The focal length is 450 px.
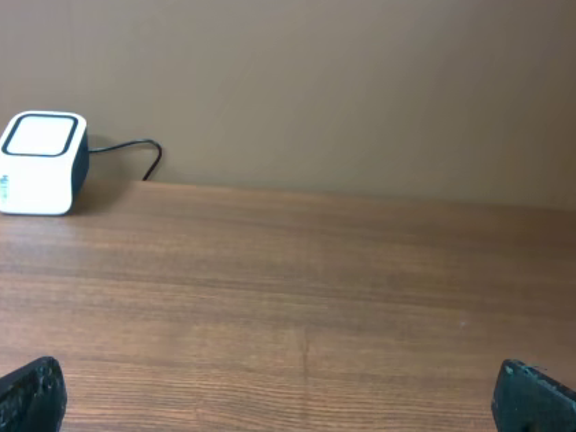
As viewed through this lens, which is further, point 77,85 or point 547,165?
point 547,165

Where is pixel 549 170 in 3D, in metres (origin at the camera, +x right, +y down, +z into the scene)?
(0.385, -0.067, 0.660)

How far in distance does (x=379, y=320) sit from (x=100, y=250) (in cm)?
28.5

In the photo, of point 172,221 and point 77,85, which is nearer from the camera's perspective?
point 172,221

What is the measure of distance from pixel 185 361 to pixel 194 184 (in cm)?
35.1

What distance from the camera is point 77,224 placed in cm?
49.5

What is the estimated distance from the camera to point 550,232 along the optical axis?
61.6 centimetres

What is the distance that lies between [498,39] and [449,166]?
0.582 ft

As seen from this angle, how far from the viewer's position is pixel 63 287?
1.291ft

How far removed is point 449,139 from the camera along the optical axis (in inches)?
24.90

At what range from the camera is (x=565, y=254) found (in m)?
0.562

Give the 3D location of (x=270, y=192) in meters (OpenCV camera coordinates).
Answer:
(-0.025, -0.033, 0.632)

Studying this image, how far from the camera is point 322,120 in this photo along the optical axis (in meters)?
0.611

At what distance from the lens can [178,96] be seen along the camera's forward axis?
588 millimetres

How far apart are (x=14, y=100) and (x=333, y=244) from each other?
45.9 cm

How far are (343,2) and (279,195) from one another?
26.0 cm

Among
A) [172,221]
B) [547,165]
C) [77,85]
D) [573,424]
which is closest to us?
[573,424]

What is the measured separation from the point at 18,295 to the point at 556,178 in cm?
70.7

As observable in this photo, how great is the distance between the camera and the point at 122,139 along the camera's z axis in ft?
1.998

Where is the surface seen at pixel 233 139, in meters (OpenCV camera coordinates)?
(-0.075, -0.107, 0.616)

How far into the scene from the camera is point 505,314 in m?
0.433

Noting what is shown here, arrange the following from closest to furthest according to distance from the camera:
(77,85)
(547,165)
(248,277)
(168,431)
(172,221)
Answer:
1. (168,431)
2. (248,277)
3. (172,221)
4. (77,85)
5. (547,165)

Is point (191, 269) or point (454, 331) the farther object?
point (191, 269)
